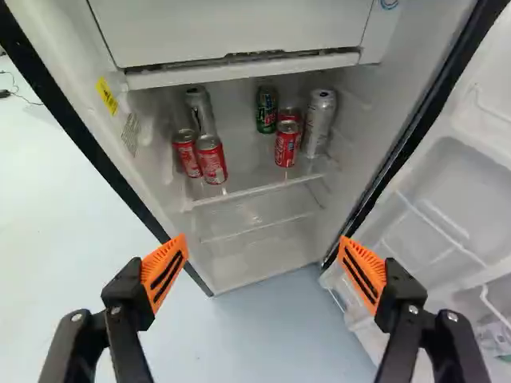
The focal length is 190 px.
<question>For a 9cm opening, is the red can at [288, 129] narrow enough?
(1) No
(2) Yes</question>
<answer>(2)</answer>
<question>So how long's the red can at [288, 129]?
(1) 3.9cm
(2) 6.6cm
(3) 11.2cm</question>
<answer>(3)</answer>
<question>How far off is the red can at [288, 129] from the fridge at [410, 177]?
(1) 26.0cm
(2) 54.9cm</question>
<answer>(1)</answer>
